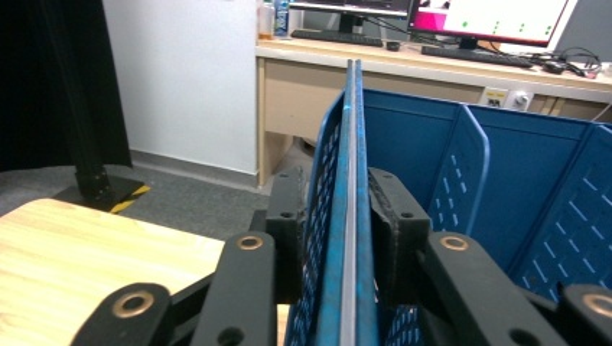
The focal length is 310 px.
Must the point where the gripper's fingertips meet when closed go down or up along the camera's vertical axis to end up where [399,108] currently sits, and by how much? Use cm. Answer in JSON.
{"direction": "up", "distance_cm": 5.4}

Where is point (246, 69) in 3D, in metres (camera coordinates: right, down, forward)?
(-0.261, -0.458, 1.388)

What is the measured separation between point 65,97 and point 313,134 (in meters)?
1.029

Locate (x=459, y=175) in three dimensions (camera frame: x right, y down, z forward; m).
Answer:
(0.096, 0.001, 0.194)

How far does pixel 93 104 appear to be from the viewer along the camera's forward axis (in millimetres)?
1316

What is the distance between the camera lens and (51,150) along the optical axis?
1.375 m

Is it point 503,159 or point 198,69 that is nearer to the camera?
point 503,159

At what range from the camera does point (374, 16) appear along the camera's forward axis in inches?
61.54

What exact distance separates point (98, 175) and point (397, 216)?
1.683m

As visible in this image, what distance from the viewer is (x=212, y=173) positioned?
1.683 m

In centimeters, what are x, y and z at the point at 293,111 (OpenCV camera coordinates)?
(-5.2, -28.3, 145.0)

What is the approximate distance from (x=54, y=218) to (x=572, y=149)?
639mm

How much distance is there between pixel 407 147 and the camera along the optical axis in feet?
0.791

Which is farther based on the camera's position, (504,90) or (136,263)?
(504,90)

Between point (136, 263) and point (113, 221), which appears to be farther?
point (113, 221)

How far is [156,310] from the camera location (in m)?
0.052

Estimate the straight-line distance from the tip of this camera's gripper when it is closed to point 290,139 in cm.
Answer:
198.7

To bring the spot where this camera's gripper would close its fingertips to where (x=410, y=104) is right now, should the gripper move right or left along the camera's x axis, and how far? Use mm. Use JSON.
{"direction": "right", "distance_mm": 68}

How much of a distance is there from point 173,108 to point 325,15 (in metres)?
0.994

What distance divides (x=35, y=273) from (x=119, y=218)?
12.4cm

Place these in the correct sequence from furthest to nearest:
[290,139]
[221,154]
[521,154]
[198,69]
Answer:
[290,139]
[221,154]
[198,69]
[521,154]

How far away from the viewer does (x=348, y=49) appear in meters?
1.328

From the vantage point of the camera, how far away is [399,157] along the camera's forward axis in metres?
0.246

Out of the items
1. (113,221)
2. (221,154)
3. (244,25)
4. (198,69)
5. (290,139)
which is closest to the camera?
(113,221)

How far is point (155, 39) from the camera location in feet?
4.677

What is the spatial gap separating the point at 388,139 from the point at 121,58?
167.4 cm

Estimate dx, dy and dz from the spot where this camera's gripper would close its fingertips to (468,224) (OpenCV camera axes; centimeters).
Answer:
(7.5, 2.0, 4.7)
